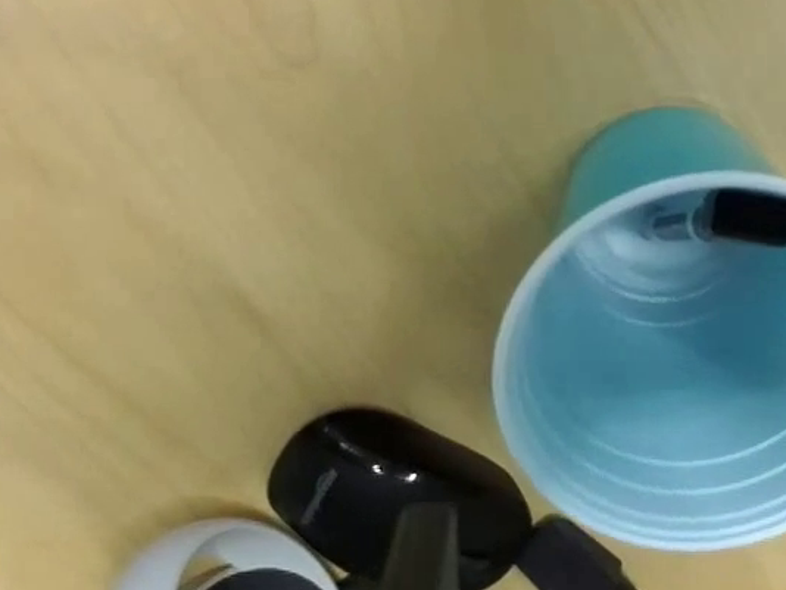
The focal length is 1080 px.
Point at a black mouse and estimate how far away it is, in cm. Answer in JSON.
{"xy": [364, 465], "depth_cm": 34.9}
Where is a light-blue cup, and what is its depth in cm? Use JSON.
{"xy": [704, 355], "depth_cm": 31.3}
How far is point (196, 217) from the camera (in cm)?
33.4
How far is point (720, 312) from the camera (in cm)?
31.9
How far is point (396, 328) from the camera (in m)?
0.355
